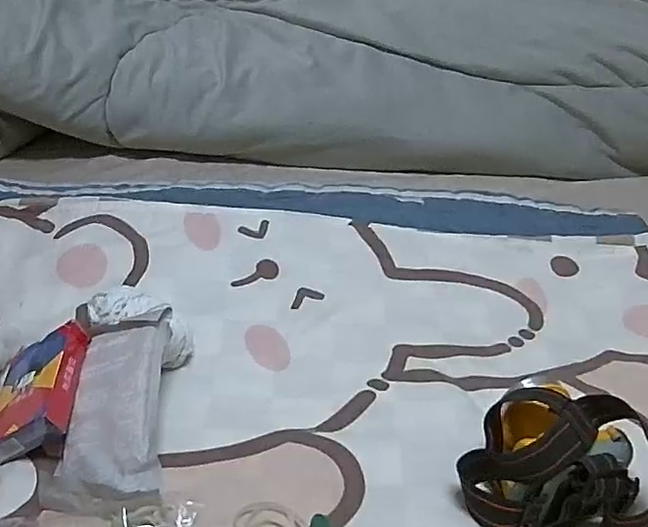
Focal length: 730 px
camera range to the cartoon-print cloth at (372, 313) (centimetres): 54
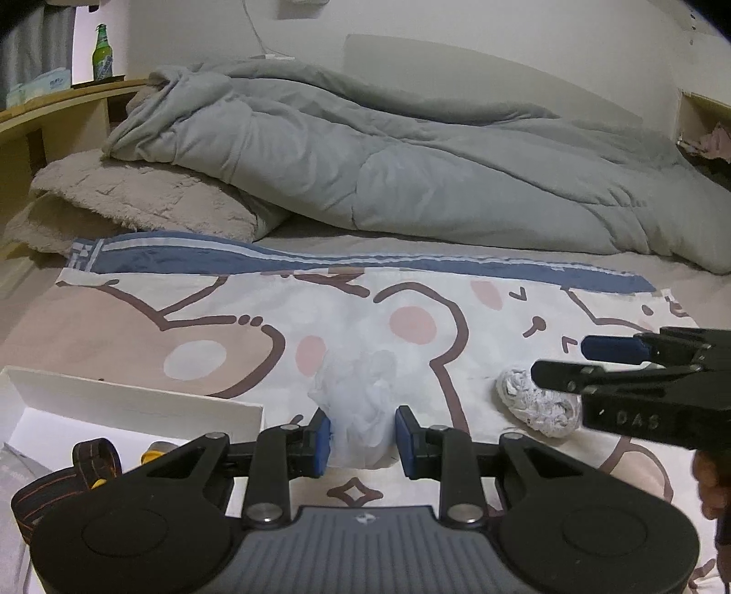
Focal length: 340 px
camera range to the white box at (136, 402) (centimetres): 21
